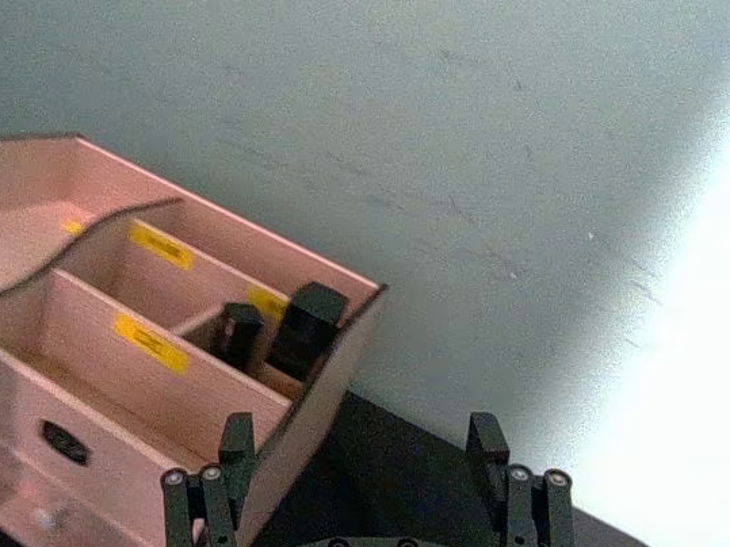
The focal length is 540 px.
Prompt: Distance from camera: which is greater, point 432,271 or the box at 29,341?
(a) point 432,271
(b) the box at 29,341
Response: a

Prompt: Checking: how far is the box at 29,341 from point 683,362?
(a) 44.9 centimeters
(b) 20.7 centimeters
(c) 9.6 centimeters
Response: a

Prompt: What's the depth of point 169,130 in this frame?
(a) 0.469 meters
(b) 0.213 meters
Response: a

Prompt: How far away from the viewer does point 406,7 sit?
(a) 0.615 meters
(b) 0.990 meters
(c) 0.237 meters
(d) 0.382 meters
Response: d

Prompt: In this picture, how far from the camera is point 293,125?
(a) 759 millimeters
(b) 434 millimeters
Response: b

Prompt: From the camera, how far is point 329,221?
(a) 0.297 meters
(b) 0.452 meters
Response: b

